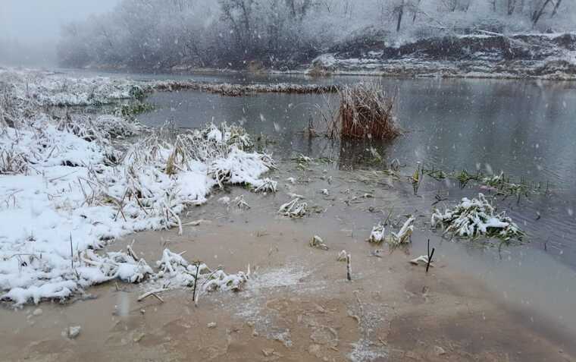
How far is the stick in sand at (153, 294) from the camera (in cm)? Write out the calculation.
Endpoints: (137, 300), (168, 289)
True span ~ 32.4 cm
Apparent span = sqrt((168 - 137)**2 + (300 - 289)**2) = 33 px
Focal length ~ 360 px
Depth = focal length * true span / apparent span = 360 * 32.4 / 33 = 353.5 cm
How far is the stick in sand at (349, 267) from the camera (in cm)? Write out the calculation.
Endpoints: (348, 254), (349, 280)
True span ~ 29.7 cm
Apparent span = sqrt((349 - 348)**2 + (280 - 254)**2) = 26 px
Depth = focal length * true span / apparent span = 360 * 29.7 / 26 = 411.2 cm
